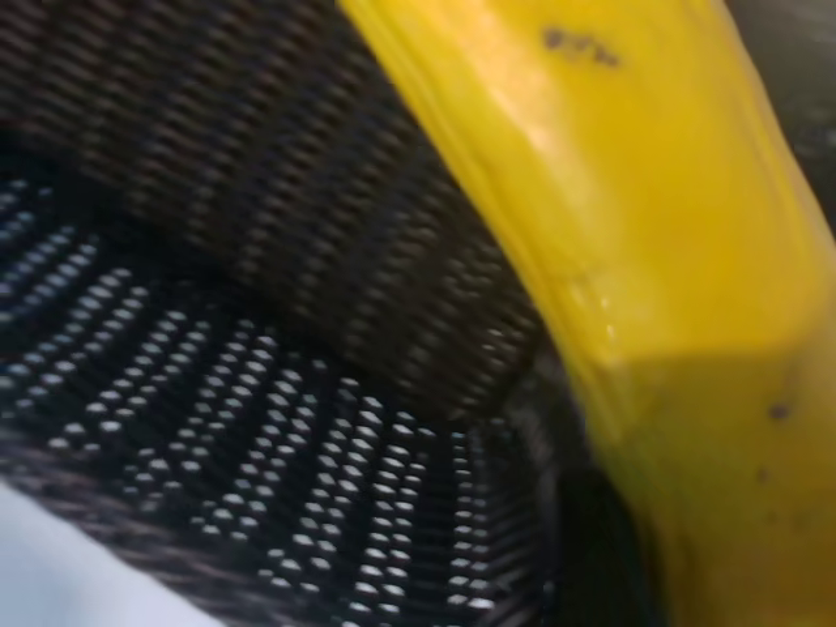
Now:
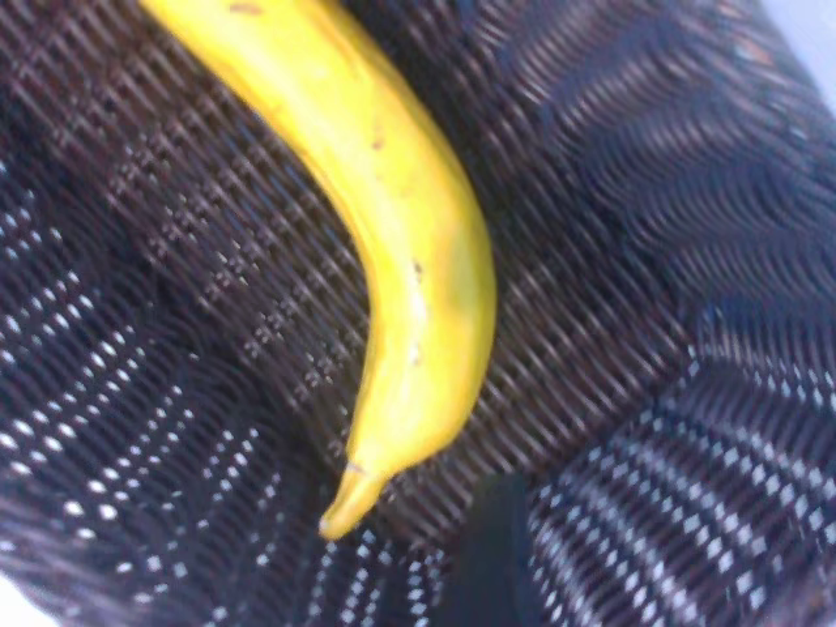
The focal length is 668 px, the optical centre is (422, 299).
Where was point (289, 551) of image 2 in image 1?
[318, 432]
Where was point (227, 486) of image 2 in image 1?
[247, 384]
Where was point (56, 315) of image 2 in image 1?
[61, 267]
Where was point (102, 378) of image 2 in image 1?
[110, 311]
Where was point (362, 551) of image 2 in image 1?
[400, 424]
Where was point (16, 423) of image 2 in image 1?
[30, 356]
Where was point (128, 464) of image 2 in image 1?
[142, 376]
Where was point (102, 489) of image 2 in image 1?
[117, 398]
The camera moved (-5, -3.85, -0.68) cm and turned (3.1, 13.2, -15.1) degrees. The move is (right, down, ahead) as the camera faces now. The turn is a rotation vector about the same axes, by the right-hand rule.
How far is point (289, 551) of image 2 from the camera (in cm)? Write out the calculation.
Match in image 1: (318, 432)
Lens distortion: small
With the camera's turn undone = (318, 432) rotated by (-3.1, -13.2, 15.1) degrees = (111, 425)
Parallax in x = 111 - 289 = -178 px
Pixels from centre = 111 - 422 = -311 px
Depth = (focal length * move right - pixels from centre * move ahead) / parallax = (668 * (-5) - (-311) * (-0.68)) / (-178) = (-3340 - 211.48) / (-178) = -3551.48 / (-178) = 20.0 cm
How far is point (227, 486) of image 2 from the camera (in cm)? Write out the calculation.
Match in image 1: (247, 384)
Lens distortion: small
With the camera's turn undone = (247, 384) rotated by (-3.1, -13.2, 15.1) degrees = (45, 355)
Parallax in x = 45 - 227 = -182 px
Pixels from centre = 45 - 422 = -377 px
Depth = (focal length * move right - pixels from centre * move ahead) / parallax = (668 * (-5) - (-377) * (-0.68)) / (-182) = (-3340 - 256.36) / (-182) = -3596.36 / (-182) = 19.8 cm
